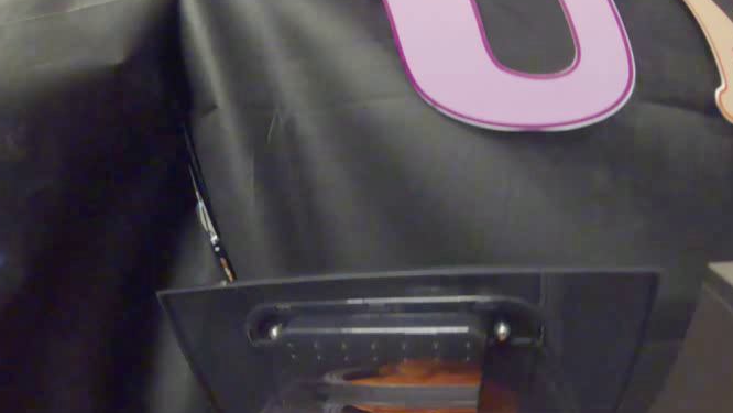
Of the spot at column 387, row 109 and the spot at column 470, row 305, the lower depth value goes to the spot at column 470, row 305.
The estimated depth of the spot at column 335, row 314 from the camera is 8.5 in.
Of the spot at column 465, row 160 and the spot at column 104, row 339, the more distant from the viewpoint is the spot at column 465, row 160.
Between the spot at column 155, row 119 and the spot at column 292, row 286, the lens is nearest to the spot at column 292, row 286.
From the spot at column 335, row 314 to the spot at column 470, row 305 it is 3.3 in.
